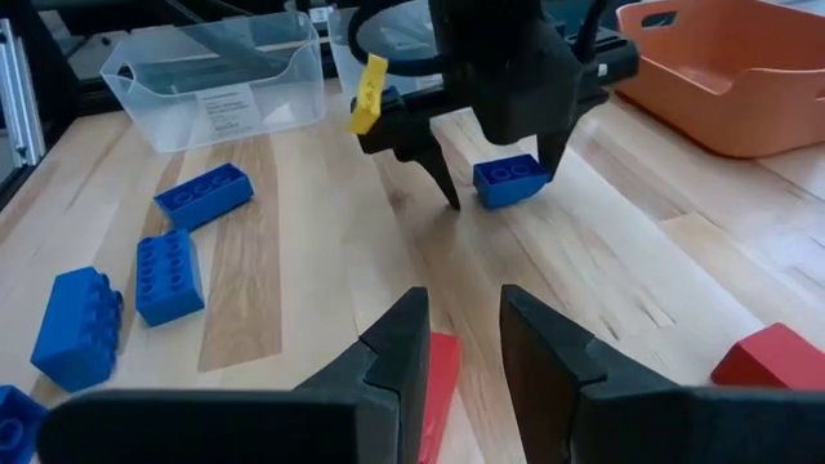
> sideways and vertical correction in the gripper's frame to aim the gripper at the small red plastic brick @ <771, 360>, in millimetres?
To line the gripper up with the small red plastic brick @ <771, 360> in its own frame, it should move 144mm to the right and 60mm down.
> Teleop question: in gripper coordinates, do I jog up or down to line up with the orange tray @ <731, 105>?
For pointing at the orange tray @ <731, 105>, the required vertical shift in the gripper frame is up.
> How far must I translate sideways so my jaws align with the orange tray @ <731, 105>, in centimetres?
Taken left-right from the claw, the orange tray @ <731, 105> is located 23.1cm to the right.
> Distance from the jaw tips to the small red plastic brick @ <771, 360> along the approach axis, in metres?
The forward distance from the fingertips along the approach axis to the small red plastic brick @ <771, 360> is 0.058m.
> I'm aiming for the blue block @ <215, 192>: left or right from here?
To line up with the blue block @ <215, 192>, the gripper must shift left.
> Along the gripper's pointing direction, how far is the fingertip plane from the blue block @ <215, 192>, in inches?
The forward distance from the fingertips along the approach axis to the blue block @ <215, 192> is 8.4in.
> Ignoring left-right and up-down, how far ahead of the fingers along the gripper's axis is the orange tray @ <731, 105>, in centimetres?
Along the gripper's pointing direction, the orange tray @ <731, 105> lies ahead of the fingertips by 24.5cm.
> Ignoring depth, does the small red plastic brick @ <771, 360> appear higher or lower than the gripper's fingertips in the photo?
The small red plastic brick @ <771, 360> is lower in the photo.
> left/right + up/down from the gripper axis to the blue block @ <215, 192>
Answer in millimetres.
The sideways and vertical offset from the gripper's axis to the blue block @ <215, 192> is 168mm to the left and 25mm down.
